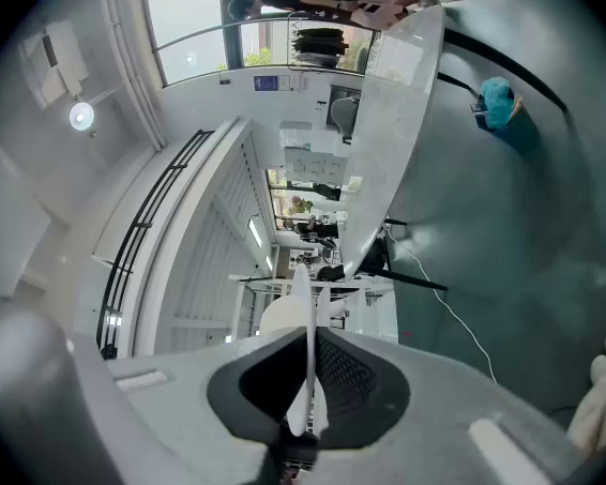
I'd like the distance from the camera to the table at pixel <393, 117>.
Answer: About 0.40 m
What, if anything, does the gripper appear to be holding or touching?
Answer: A thin, white, flat object
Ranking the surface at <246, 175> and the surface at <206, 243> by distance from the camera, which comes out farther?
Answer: The surface at <246, 175>
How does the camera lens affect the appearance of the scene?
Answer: The wide-angle lens visibly curves straight lines and darkens the corners of the image.
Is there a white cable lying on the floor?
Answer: Yes, a white cable runs across the floor.
